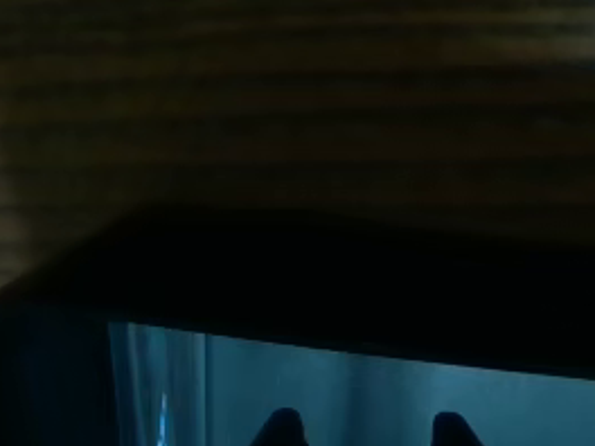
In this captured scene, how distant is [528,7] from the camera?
104mm

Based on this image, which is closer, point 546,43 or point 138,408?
point 546,43

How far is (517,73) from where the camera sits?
4.30 inches

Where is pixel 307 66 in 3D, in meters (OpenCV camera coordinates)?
(0.002, -0.025, 0.115)

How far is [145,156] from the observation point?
127mm

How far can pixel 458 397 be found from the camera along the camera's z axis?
13.7cm

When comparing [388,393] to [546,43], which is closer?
[546,43]

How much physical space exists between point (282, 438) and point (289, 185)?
0.05 meters

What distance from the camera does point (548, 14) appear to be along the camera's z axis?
104mm

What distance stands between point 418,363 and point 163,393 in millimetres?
49

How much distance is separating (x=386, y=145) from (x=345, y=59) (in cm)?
1.6

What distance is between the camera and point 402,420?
14.1 centimetres

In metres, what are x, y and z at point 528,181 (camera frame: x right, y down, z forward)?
(0.038, -0.007, 0.117)

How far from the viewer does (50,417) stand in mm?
130

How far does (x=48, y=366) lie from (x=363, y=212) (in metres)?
0.06

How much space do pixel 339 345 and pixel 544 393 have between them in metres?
0.07

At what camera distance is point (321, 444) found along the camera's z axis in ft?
0.48

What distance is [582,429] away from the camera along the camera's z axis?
0.449 ft

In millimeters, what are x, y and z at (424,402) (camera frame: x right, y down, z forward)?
(24, 34, 139)

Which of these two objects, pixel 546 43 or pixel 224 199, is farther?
pixel 224 199

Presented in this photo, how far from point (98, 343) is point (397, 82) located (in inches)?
2.84
